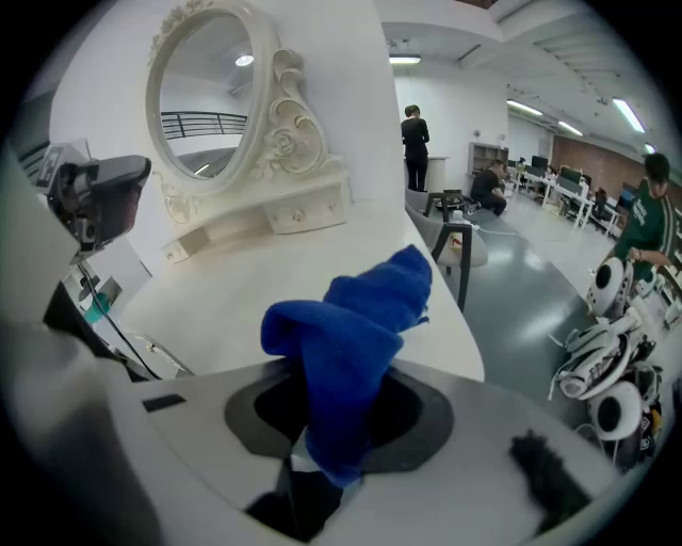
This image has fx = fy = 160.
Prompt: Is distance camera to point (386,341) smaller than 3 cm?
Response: no

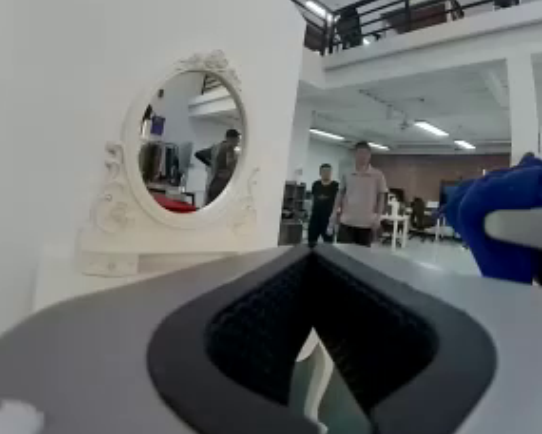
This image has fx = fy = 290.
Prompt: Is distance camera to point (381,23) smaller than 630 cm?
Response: yes

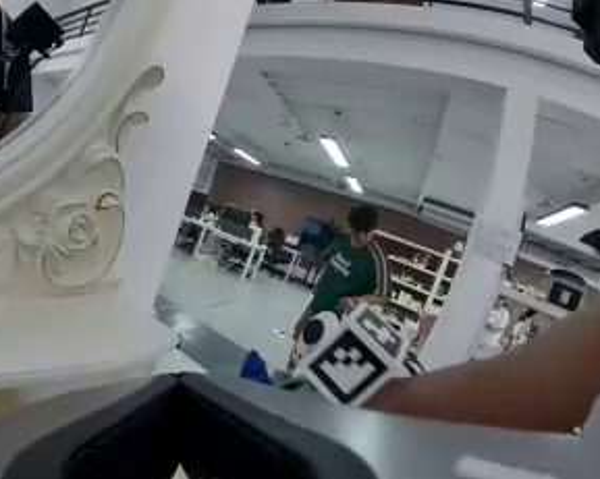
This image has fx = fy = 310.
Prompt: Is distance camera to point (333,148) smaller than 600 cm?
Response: yes

